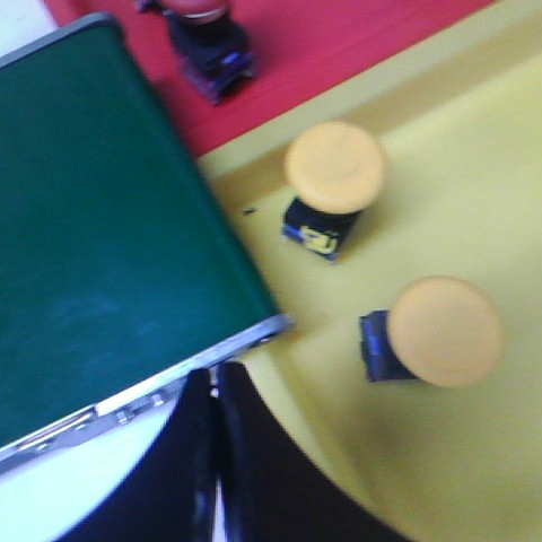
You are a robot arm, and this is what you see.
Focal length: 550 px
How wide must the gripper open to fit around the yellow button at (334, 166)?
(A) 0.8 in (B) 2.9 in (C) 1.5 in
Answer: C
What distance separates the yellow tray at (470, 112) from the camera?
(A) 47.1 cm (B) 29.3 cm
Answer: B
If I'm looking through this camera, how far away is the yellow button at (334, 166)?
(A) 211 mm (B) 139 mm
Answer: A
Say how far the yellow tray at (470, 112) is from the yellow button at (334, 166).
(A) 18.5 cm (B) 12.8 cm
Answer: B
